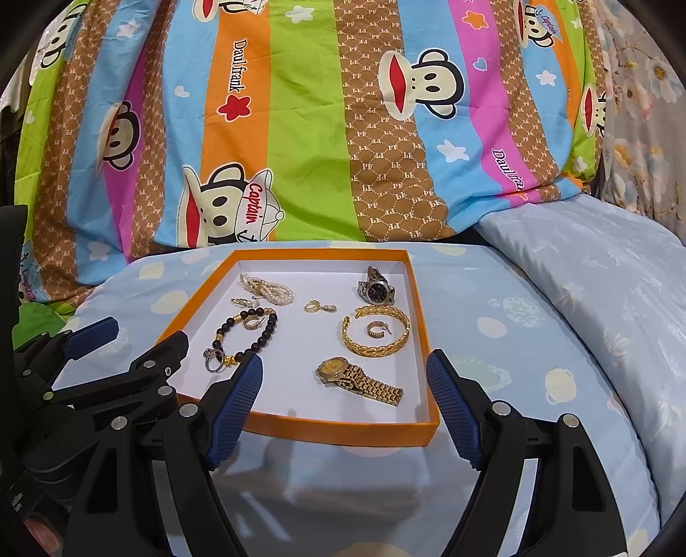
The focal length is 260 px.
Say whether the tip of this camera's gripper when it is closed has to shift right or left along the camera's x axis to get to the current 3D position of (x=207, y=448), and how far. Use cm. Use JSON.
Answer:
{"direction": "left", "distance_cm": 4.1}

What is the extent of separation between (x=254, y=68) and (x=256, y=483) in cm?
64.8

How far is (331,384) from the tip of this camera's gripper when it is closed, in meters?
0.062

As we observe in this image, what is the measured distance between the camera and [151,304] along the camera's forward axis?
0.264 meters

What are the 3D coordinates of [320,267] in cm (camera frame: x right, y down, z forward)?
(-2.8, -2.5, 30.7)

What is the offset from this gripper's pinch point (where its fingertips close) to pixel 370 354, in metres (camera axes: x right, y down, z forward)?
(0.019, 0.015, 0.072)

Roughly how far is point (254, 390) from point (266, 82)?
566 mm

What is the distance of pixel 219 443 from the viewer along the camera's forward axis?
6.4cm

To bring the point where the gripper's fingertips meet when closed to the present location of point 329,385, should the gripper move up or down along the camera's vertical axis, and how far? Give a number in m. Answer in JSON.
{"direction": "down", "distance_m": 0.033}

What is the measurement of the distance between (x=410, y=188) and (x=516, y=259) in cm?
20.9

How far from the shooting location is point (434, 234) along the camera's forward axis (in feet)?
1.253

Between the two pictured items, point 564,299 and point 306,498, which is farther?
point 564,299

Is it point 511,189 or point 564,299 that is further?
point 511,189

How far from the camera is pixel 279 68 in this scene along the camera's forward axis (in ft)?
1.293

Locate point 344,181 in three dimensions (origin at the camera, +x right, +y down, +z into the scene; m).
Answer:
(0.000, -0.185, 0.434)

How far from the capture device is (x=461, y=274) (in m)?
0.298

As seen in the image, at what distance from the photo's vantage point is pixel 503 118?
1.442 ft

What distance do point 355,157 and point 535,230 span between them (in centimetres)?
31.8

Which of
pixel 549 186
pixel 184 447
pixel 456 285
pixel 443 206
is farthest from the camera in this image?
pixel 549 186

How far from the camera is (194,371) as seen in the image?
18.8cm

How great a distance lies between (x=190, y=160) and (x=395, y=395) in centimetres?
49.8

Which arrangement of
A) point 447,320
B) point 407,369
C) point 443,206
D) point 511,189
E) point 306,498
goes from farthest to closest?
point 511,189, point 443,206, point 447,320, point 407,369, point 306,498

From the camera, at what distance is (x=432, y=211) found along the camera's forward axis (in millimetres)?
381

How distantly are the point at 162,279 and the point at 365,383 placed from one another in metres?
0.310

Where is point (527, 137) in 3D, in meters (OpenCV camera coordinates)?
(0.436, -0.360, 0.447)

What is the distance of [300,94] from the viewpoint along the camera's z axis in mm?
416

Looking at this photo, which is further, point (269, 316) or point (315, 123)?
point (315, 123)
